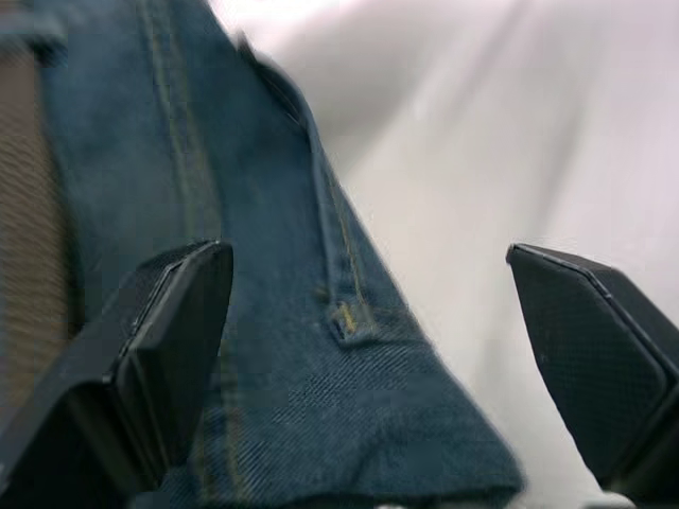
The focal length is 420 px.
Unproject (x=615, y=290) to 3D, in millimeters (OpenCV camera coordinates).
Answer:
(47, 6, 71)

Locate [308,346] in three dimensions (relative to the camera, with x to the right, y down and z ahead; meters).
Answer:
(-0.010, 0.030, 0.137)

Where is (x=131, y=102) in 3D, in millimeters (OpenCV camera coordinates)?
(-94, -69, 187)

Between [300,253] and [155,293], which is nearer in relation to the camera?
[155,293]

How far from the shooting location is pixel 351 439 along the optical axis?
0.375 feet

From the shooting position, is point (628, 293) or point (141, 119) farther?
point (141, 119)

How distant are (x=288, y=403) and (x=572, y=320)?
0.261 ft

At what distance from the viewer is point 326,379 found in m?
0.128

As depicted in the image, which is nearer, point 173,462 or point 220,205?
point 173,462

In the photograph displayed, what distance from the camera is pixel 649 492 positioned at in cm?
6.1

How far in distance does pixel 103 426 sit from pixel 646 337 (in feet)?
0.260

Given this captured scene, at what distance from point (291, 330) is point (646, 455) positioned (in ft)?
0.334

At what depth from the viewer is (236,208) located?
180mm

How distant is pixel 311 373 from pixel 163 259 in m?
0.070

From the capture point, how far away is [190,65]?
0.669 feet

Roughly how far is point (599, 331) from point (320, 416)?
0.255 feet

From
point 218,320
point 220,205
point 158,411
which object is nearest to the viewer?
point 158,411

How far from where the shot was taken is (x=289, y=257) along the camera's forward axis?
16.7 centimetres

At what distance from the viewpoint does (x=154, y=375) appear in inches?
2.42

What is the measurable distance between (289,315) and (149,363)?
8.7 cm

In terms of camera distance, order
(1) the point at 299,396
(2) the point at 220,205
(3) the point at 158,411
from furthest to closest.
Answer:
1. (2) the point at 220,205
2. (1) the point at 299,396
3. (3) the point at 158,411

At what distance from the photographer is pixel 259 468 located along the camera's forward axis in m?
0.106

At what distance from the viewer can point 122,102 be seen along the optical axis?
0.185 meters
